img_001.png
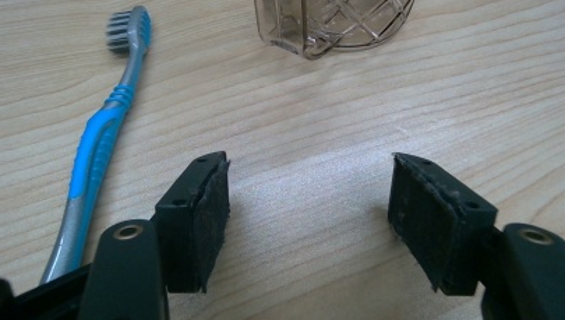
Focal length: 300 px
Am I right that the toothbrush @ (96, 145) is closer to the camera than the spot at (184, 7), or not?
Yes.
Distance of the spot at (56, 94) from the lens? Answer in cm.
13.4
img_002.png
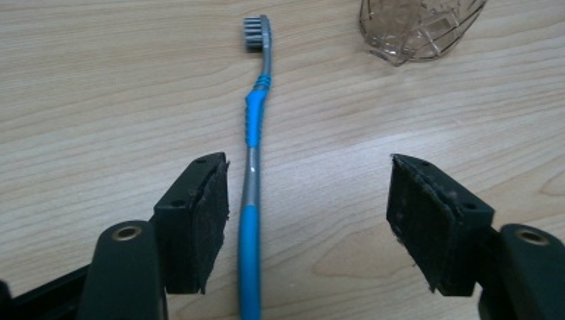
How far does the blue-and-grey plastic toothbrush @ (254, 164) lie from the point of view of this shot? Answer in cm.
14.5
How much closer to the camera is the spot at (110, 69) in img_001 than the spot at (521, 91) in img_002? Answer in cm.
5.1
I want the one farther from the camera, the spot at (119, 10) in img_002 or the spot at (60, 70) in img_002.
spot at (119, 10) in img_002
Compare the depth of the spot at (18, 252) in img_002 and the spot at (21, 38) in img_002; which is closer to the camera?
spot at (18, 252) in img_002
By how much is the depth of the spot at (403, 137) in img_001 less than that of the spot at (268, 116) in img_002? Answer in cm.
4.9
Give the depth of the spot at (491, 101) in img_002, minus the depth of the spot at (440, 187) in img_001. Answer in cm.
11.7
